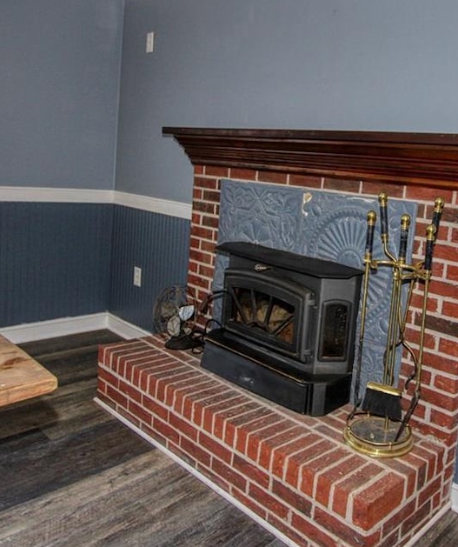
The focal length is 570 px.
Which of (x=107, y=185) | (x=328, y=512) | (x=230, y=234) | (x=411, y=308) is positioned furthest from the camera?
(x=107, y=185)

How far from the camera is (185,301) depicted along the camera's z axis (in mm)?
3077

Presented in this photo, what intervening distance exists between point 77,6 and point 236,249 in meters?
2.00

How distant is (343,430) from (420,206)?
2.89 ft

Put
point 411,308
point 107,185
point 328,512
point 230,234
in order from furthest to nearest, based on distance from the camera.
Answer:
point 107,185, point 230,234, point 411,308, point 328,512

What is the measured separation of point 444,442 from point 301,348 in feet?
2.08

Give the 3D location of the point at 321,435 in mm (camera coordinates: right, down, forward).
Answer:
(339, 594, 2075)

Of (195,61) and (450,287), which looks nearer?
(450,287)

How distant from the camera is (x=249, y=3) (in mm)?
2834

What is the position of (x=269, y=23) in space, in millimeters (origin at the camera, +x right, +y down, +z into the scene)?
(198, -1207, 2737)

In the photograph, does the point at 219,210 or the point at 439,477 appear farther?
the point at 219,210

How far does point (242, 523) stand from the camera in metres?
2.03

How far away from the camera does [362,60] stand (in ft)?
7.71

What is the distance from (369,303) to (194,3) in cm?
199

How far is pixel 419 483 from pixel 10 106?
293 centimetres

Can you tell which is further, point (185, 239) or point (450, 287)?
point (185, 239)

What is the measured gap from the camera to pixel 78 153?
3.70 m

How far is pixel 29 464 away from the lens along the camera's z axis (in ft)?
7.61

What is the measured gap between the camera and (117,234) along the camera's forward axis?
3.91 meters

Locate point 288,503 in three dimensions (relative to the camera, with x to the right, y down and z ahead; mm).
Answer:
(204, 781, 1928)

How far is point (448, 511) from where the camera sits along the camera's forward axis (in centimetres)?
215

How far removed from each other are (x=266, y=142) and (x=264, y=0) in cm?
82

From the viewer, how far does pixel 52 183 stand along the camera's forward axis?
11.8 ft
